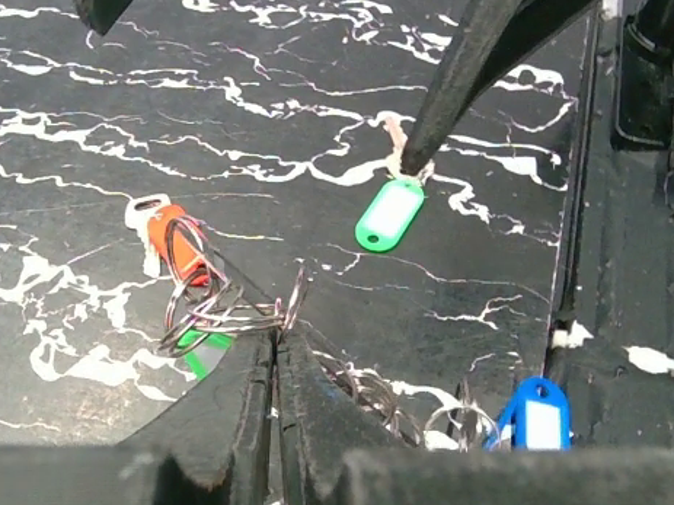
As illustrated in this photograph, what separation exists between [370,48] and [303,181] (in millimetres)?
126

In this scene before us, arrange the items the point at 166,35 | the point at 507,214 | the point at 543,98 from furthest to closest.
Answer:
the point at 166,35
the point at 543,98
the point at 507,214

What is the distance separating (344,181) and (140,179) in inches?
4.39

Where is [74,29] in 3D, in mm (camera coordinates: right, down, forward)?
(-184, -156, 428)

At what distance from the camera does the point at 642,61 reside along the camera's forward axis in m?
0.39

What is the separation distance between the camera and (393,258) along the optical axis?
30.7 cm

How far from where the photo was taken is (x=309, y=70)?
0.40m

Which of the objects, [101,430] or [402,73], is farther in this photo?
[402,73]

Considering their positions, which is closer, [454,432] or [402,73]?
[454,432]

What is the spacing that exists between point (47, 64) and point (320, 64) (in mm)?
182

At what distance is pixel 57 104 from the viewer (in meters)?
0.38

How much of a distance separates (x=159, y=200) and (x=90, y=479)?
31.1 cm

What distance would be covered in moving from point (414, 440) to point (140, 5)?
0.36 meters

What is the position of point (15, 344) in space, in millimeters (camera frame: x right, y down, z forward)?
(-147, 42, 274)

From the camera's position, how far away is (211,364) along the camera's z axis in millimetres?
271

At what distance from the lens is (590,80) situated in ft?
1.28

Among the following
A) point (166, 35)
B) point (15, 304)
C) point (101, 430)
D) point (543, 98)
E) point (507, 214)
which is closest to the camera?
point (101, 430)

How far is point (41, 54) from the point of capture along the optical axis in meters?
0.41

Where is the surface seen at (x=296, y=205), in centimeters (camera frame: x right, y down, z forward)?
(-2.2, -2.4, 32.7)

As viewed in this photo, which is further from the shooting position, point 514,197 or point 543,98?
point 543,98

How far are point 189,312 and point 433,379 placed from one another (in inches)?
4.42

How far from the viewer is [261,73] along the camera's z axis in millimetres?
397

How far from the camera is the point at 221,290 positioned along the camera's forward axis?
283mm
